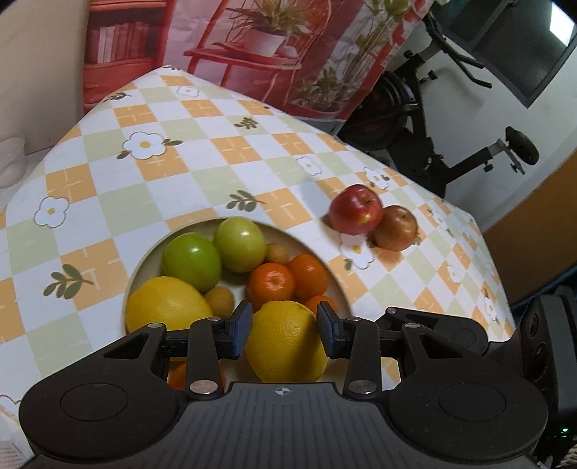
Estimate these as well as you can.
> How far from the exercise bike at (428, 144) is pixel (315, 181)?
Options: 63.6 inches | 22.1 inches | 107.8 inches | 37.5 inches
37.5 inches
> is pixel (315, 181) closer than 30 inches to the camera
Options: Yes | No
Yes
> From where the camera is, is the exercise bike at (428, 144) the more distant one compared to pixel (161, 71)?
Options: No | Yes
Yes
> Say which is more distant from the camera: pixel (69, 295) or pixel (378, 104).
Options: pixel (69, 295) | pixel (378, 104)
pixel (378, 104)
